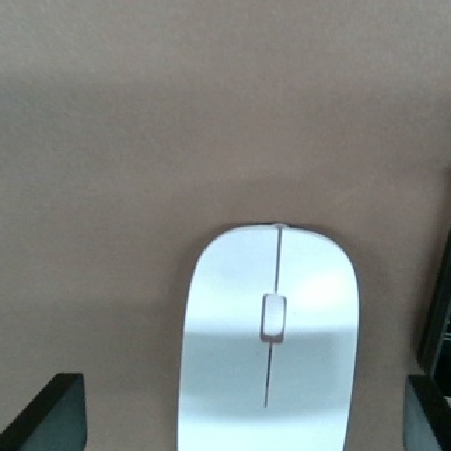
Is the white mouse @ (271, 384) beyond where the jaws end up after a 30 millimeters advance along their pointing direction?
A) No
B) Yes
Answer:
A
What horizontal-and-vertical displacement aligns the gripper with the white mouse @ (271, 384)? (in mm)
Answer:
Right 8 millimeters and up 0 millimeters.
